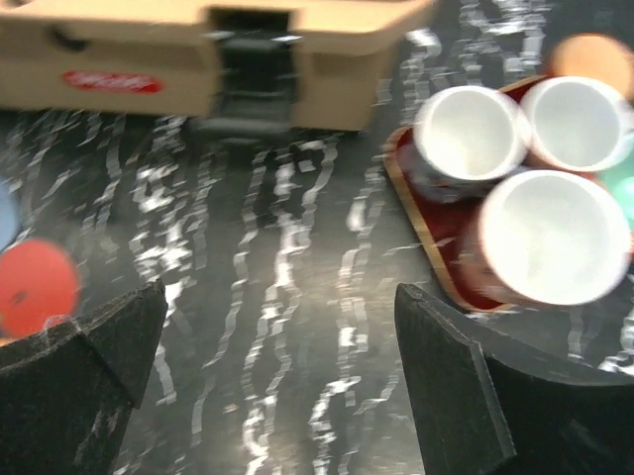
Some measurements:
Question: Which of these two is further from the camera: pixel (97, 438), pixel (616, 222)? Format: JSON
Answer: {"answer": "pixel (616, 222)"}

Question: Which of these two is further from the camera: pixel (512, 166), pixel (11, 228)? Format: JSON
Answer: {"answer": "pixel (11, 228)"}

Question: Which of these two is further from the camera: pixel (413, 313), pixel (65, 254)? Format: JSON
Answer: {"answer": "pixel (65, 254)"}

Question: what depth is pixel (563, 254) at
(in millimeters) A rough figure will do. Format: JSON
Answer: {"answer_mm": 270}

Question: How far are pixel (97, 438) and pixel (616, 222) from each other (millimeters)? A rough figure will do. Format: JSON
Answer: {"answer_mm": 280}

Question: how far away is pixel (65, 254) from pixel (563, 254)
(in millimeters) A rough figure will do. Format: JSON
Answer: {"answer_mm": 386}

